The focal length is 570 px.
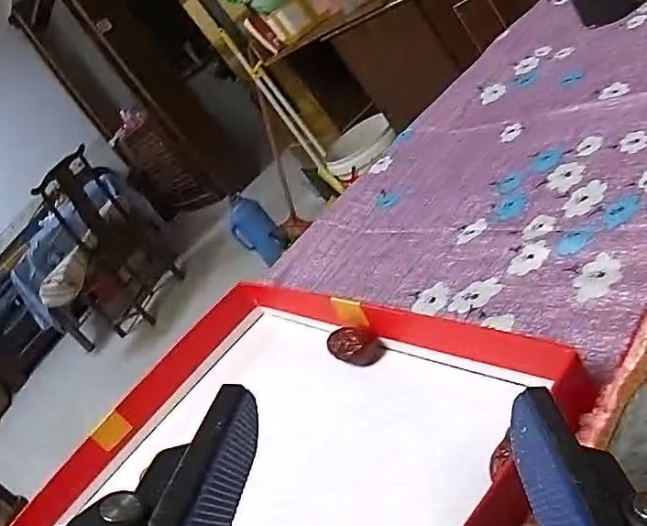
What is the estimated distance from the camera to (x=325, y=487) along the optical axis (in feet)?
0.74

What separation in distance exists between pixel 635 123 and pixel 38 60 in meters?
5.59

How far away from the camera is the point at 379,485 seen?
209 millimetres

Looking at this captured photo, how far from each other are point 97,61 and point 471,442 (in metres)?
5.15

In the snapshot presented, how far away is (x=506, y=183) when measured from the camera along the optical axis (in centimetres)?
32.8

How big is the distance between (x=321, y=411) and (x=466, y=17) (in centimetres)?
141.7

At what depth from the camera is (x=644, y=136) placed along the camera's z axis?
0.881 feet

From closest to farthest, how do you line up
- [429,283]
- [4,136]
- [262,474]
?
[262,474]
[429,283]
[4,136]

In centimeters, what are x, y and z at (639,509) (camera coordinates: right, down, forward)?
(4.6, 3.7, 6.9)

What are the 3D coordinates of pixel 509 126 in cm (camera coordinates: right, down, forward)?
(13.3, -9.9, 38.5)

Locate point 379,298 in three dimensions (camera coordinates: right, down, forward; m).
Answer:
(0.032, 0.020, 0.323)

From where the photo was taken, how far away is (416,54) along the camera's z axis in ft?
5.08

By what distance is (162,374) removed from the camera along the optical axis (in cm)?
36.1

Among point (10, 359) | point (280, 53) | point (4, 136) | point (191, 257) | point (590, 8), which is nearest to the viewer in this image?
point (590, 8)

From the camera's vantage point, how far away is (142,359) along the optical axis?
9.005ft

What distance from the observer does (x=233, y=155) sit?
402.5cm

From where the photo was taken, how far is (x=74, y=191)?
2872 mm

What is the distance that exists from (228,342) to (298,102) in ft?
6.56

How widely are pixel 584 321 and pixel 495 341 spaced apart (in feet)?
0.14

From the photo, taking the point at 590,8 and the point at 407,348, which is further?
the point at 590,8

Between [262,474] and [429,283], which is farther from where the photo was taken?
[429,283]

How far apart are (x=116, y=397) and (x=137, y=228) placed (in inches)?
44.20

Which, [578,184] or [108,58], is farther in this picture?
[108,58]
